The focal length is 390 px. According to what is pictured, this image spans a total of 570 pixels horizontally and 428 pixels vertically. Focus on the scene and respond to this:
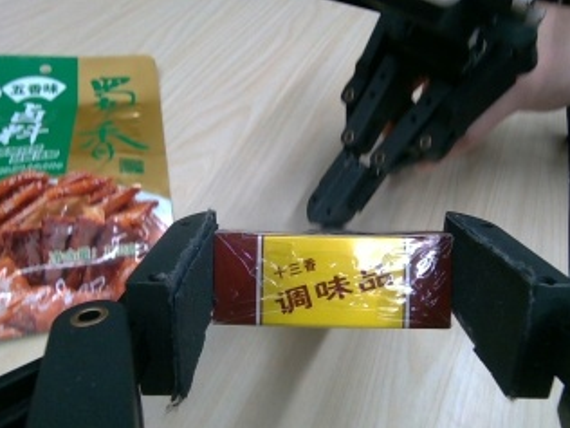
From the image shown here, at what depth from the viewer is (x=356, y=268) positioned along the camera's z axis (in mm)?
84

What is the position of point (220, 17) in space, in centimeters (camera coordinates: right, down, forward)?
(-6.4, -19.7, 39.3)

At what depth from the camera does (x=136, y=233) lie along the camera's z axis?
221mm

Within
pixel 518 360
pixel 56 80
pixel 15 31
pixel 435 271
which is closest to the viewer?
pixel 518 360

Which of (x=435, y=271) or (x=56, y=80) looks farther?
(x=56, y=80)

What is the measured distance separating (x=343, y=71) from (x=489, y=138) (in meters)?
0.133

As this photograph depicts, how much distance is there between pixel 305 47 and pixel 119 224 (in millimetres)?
242

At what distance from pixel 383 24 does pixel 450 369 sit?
17.0 centimetres

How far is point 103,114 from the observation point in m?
0.286

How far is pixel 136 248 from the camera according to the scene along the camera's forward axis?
215 millimetres

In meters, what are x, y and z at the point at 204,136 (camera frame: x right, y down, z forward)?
(-0.057, -0.055, 0.281)

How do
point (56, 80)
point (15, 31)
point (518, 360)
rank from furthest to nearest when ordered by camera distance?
point (15, 31)
point (56, 80)
point (518, 360)

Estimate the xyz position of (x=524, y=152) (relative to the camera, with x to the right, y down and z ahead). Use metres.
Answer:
(0.177, -0.045, 0.284)

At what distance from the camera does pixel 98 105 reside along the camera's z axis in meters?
0.294

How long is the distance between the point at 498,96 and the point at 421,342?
0.122 m

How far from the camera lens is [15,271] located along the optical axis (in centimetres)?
19.8

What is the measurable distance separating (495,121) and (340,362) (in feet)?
0.473

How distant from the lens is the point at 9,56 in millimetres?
304

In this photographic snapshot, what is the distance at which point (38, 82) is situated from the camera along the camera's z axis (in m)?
0.297

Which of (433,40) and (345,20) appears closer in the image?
(433,40)

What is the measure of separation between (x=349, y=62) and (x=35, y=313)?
303 mm

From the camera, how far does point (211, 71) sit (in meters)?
0.332

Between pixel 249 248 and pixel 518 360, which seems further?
pixel 249 248
